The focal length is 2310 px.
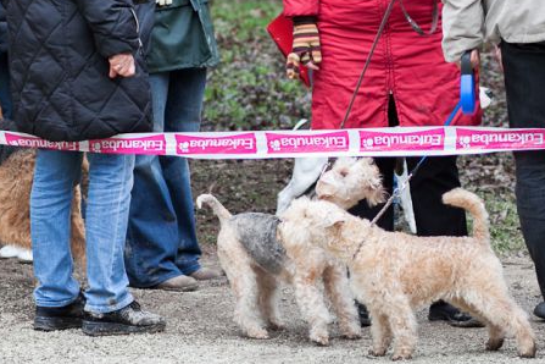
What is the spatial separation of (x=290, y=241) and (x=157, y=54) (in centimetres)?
306

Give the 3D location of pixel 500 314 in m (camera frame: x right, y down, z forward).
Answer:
(0.95, 0.55, 9.65)

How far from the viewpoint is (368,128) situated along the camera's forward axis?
10.4m

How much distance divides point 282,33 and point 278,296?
135 cm

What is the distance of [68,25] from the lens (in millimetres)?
10269

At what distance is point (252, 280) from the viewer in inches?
441

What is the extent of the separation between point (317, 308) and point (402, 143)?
92 cm

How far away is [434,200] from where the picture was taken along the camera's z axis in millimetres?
11381

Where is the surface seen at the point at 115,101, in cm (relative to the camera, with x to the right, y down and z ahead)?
(-71, -36, 1046)

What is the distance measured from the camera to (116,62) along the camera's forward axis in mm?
10262

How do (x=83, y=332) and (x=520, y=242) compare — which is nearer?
(x=83, y=332)

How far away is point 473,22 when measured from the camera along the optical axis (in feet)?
30.4

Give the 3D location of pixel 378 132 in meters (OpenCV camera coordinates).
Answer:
(0.47, -0.22, 10.25)

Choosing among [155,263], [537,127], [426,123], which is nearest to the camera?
[537,127]

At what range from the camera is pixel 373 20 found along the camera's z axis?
434 inches

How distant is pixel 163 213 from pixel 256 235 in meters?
2.49

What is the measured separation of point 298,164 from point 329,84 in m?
3.17

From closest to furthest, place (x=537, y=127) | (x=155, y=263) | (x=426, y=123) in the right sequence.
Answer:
(x=537, y=127) → (x=426, y=123) → (x=155, y=263)

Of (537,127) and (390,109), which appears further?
(390,109)

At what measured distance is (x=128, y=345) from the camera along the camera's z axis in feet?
35.0

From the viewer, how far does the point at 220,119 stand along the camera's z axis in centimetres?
2284

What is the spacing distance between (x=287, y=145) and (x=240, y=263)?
903 millimetres

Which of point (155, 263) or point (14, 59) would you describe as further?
point (155, 263)
